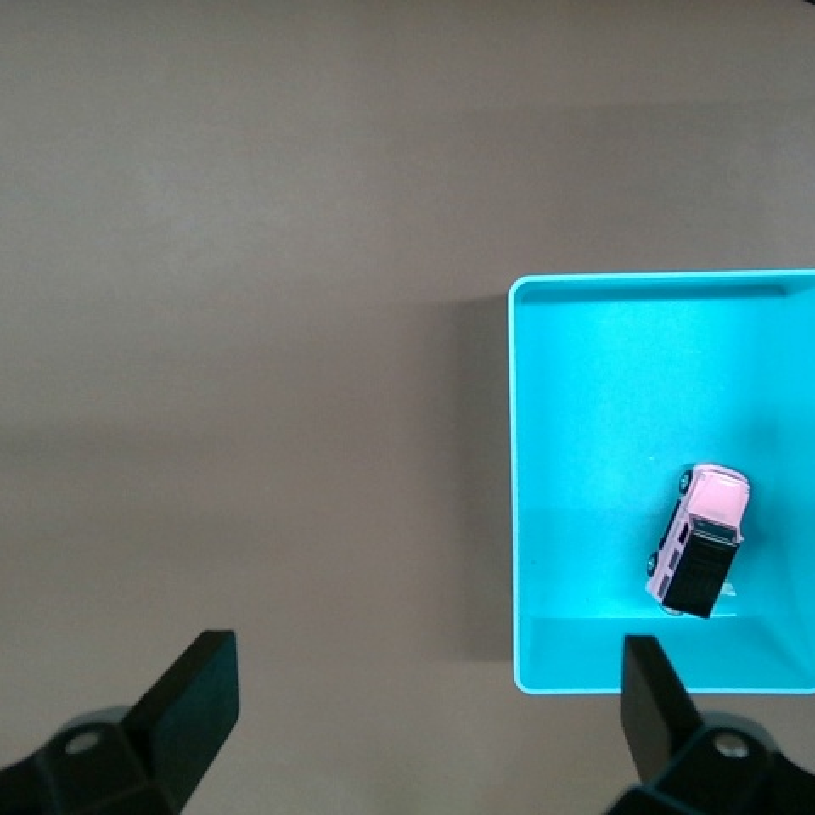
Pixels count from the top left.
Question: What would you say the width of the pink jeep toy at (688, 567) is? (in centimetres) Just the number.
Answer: 5.7

